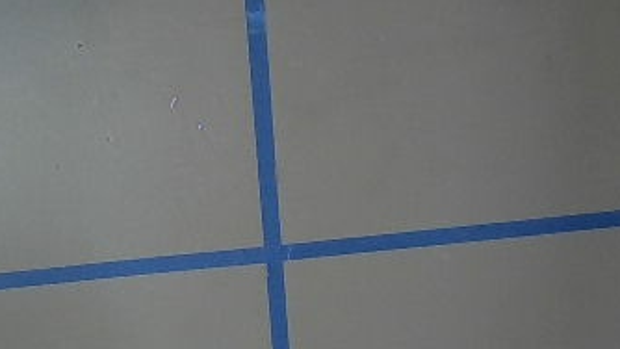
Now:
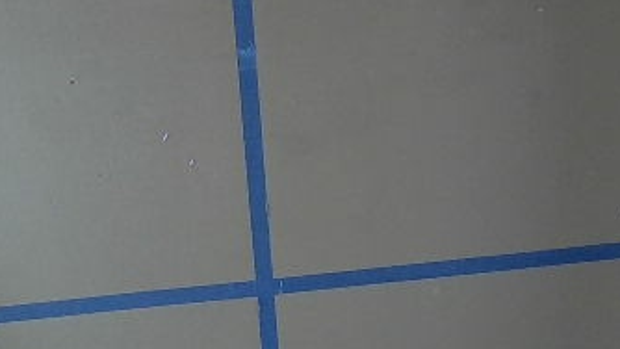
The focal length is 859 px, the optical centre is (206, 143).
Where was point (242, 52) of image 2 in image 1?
[251, 16]
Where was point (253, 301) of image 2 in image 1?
[261, 268]
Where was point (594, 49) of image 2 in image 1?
[610, 12]
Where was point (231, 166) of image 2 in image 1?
[240, 131]
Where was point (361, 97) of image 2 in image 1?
[371, 61]
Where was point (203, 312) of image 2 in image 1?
[211, 279]
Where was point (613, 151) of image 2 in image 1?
out of view
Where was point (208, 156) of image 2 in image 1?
[217, 121]
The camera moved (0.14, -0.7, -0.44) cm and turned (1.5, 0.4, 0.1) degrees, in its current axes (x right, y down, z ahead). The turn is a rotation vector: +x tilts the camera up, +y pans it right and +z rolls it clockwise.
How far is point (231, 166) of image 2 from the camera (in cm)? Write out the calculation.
Same point in image 1: (240, 131)
Lens distortion: small
With the camera's turn undone = (240, 131) rotated by (-1.5, -0.4, -0.1) degrees = (234, 153)
Parallax in y = 153 − 166 = -13 px
Pixels from centre = 153 − 143 = 10 px
Depth = (focal length × move down − pixels from centre × move ahead) / parallax = (859 × (-0.7) − 10 × (-0.44)) / (-13) = (-601.3 − (-4.4)) / (-13) = -596.9 / (-13) = 45.9 cm
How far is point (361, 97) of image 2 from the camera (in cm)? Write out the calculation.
Same point in image 1: (371, 61)
Lens distortion: small
With the camera's turn undone = (371, 61) rotated by (-1.5, -0.4, -0.1) degrees = (364, 83)
Parallax in y = 83 − 97 = -14 px
Pixels from centre = 83 − 143 = -60 px
Depth = (focal length × move down − pixels from centre × move ahead) / parallax = (859 × (-0.7) − (-60) × (-0.44)) / (-14) = (-601.3 − 26.4) / (-14) = -627.7 / (-14) = 44.8 cm
